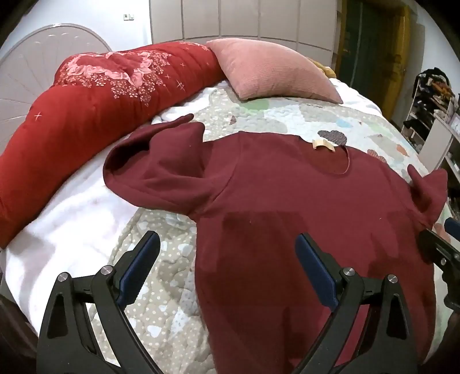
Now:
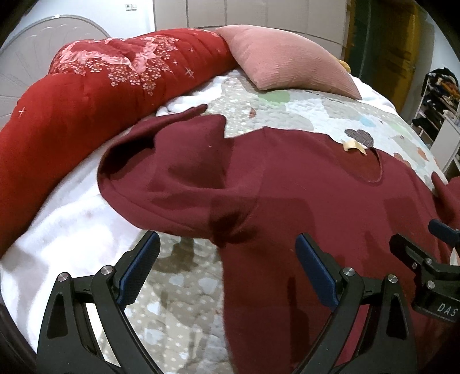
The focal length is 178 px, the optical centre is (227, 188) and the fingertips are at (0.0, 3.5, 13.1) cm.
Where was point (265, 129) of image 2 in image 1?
[240, 133]
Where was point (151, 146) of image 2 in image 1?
[146, 148]
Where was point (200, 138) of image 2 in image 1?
[183, 140]
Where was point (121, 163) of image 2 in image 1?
[122, 162]
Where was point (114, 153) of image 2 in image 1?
[116, 154]
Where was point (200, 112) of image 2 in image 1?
[187, 121]
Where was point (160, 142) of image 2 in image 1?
[154, 144]
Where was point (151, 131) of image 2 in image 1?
[146, 136]
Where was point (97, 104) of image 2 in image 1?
[102, 113]
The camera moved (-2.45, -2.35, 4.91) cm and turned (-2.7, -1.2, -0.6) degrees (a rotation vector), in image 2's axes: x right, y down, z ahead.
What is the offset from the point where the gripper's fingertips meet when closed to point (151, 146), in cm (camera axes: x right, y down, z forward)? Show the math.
Same point in image 1: (146, 148)
Lens distortion: small
Corrected for the turn = (146, 148) rotated by (2.7, 1.2, 0.6) degrees = (150, 139)
Parallax in y = 139 - 146 = -7 px, too small to triangulate
Estimated depth: about 22.1 cm
Right of the camera: about -10.4 cm
Down from the camera: about -5.7 cm
From the fingertips = (right, down, depth) - fingertips = (-10.4, -5.7, 22.1) - (0.0, 3.5, 13.1) = (-10.4, -9.2, 9.0) cm
Would closing now pinch that exact spot? no
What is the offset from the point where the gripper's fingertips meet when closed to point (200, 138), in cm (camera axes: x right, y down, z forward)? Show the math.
Same point in image 1: (183, 140)
Lens distortion: too large to triangulate
Estimated depth: about 16.5 cm
Right of the camera: about -2.6 cm
Down from the camera: about -4.8 cm
From the fingertips = (right, down, depth) - fingertips = (-2.6, -4.8, 16.5) - (0.0, 3.5, 13.1) = (-2.6, -8.3, 3.4) cm
Would closing now pinch that exact spot? no
